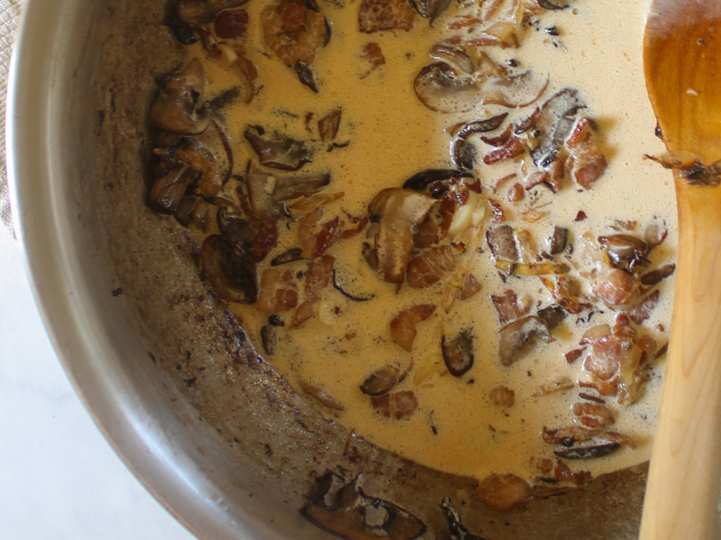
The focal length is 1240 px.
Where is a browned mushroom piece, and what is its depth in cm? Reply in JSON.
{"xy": [361, 516], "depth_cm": 38.9}
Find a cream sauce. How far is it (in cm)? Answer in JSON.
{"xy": [564, 55], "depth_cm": 40.4}
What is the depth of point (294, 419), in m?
0.399
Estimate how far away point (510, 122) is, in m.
0.404
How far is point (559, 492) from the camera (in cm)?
40.1
